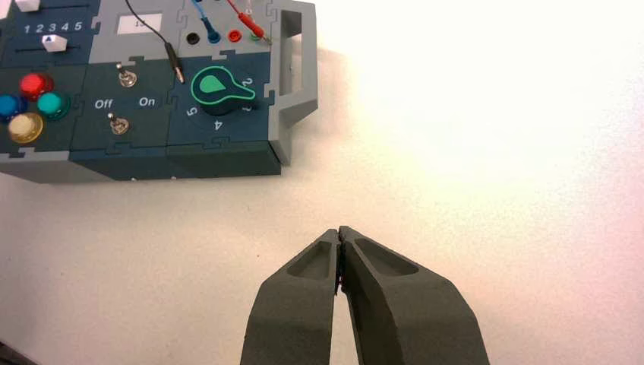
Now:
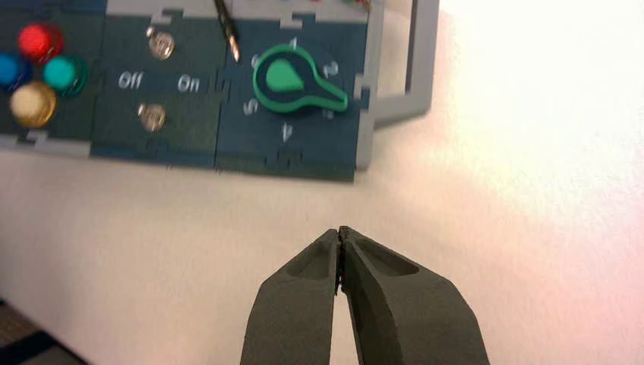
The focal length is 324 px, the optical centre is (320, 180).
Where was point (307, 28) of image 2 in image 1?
[230, 58]
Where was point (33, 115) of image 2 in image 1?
[24, 134]
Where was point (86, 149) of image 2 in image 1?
[66, 155]
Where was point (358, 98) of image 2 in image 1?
[266, 97]
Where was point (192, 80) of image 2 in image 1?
[149, 99]
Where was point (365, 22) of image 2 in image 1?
[268, 51]
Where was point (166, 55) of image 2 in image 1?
[131, 84]
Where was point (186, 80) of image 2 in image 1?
[145, 99]
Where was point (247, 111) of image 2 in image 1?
[190, 114]
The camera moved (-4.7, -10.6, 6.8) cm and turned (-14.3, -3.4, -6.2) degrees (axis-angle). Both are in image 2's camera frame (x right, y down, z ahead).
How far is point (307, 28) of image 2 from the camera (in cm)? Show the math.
Same point in image 1: (230, 58)
Lens distortion: small
Without the rotation = (230, 58) rotated by (14.3, 3.4, 6.2) degrees = (259, -53)
Shift in y = -53 - 28 = -81 px
Pixels from centre = -53 - 180 = -233 px
Depth = (focal length · move down - pixels from centre · move ahead) / shift = (324 · (-10.6) - (-233) · 6.8) / (-81) = (-3434.4 - (-1584.4)) / (-81) = -1850 / (-81) = 22.8 cm
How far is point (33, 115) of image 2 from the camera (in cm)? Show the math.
Same point in image 1: (24, 134)
Lens distortion: small
Without the rotation = (24, 134) rotated by (14.3, 3.4, 6.2) degrees = (47, 19)
Shift in y = 19 - 115 = -96 px
Pixels from centre = 19 - 180 = -161 px
Depth = (focal length · move down - pixels from centre · move ahead) / shift = (324 · (-10.6) - (-161) · 6.8) / (-96) = (-3434.4 - (-1094.8)) / (-96) = -2339.6 / (-96) = 24.4 cm
